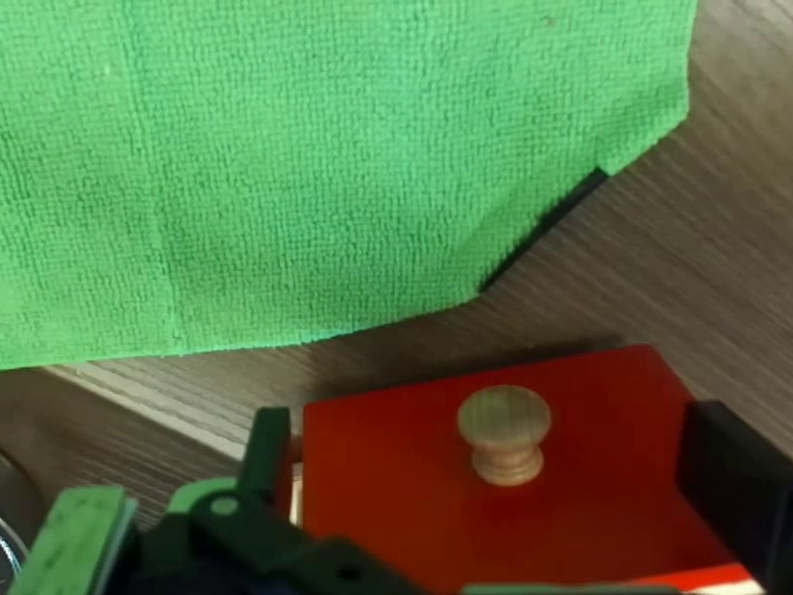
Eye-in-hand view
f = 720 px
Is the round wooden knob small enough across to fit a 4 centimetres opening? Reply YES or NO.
YES
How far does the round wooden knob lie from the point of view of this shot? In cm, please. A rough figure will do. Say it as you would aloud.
Seventeen centimetres
